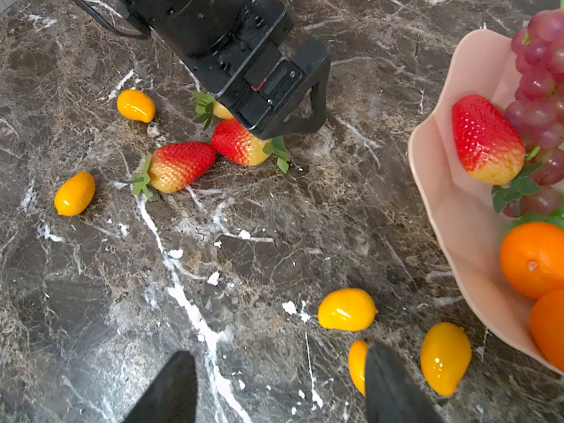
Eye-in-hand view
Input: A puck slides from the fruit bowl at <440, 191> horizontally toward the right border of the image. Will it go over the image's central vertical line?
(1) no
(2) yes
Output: 1
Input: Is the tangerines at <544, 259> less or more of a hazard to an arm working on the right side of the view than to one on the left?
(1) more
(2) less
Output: 1
